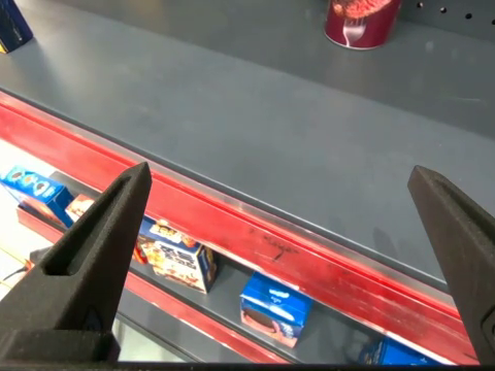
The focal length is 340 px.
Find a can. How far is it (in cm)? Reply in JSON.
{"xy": [359, 19], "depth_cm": 33.3}
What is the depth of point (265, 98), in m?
0.31
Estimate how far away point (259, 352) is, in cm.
56.4
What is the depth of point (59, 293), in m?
0.07
